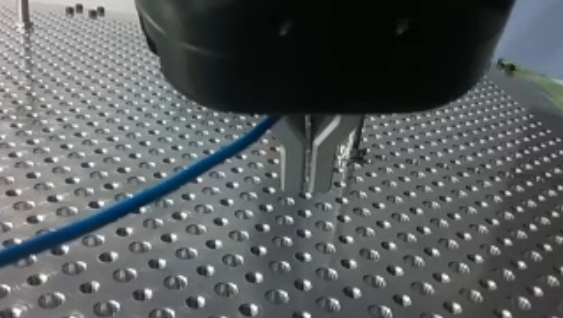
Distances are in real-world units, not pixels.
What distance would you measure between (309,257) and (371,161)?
0.13 meters

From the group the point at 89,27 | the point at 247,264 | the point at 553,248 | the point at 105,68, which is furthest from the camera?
the point at 89,27

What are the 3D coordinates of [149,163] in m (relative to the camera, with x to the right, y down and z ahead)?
(-0.075, 0.003, 0.303)

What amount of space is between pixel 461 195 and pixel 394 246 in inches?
3.41

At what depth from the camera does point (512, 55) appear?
904 mm

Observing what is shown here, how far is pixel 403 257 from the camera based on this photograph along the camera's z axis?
0.810 ft

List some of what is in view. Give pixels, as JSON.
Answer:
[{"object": "blue cable", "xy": [76, 228]}]

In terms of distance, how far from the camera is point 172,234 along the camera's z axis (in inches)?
9.41

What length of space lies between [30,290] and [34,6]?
59.5 cm

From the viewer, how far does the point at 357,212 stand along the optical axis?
285 mm

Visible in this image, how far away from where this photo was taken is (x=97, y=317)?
0.18 metres

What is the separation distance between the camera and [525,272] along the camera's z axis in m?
0.25

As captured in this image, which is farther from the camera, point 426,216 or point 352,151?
point 352,151

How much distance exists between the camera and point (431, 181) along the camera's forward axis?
1.084ft

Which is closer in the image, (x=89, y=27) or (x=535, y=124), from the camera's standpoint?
(x=535, y=124)

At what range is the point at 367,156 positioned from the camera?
0.35 meters

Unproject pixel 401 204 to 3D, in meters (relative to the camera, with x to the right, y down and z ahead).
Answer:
(0.066, 0.025, 0.296)

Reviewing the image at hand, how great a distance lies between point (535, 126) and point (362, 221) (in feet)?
0.89
